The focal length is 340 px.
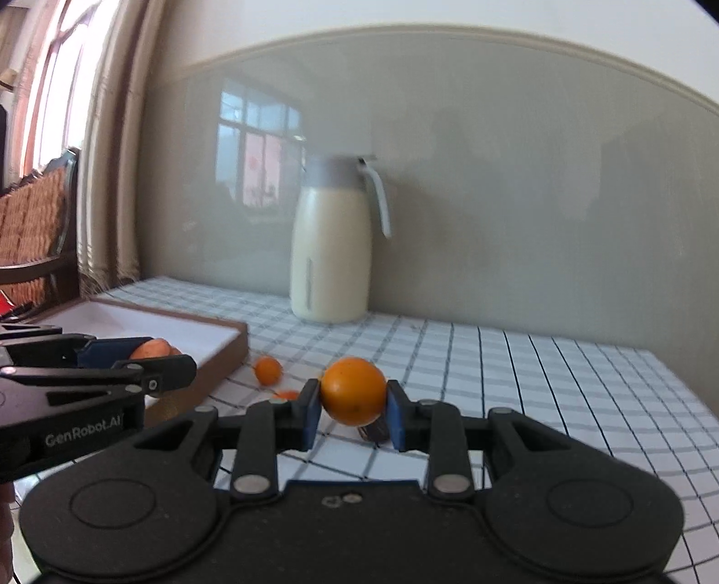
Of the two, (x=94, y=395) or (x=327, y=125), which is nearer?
(x=94, y=395)

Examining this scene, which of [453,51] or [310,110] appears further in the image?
[310,110]

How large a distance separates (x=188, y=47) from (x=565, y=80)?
2.975 ft

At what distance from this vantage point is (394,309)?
634mm

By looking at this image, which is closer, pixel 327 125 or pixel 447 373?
pixel 447 373

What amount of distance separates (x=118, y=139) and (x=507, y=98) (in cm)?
90.6

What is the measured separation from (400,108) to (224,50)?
1.604ft

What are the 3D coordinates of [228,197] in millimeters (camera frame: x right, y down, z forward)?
(-289, -211, 696)

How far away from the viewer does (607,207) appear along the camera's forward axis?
47.7 cm

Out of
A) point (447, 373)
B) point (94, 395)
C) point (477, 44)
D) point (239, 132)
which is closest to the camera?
point (94, 395)

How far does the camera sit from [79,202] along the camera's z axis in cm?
65.7

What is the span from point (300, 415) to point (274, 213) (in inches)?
24.58

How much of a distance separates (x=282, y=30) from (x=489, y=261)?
67.0 centimetres

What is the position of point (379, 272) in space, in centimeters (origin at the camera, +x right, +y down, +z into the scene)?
(3.7, -3.7, 62.8)

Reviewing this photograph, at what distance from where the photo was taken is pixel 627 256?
1.574ft

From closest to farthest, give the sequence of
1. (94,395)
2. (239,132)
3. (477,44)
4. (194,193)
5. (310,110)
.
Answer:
(94,395)
(477,44)
(310,110)
(239,132)
(194,193)

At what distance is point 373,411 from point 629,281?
61.7 cm

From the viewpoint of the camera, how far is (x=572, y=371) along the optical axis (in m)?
0.42

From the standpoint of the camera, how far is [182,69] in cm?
67.3

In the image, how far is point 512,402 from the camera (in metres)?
0.35

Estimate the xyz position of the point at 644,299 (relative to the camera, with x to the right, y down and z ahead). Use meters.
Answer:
(0.546, 0.006, 0.480)

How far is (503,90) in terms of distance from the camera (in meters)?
0.49

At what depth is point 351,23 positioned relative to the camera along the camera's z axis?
21.42 inches
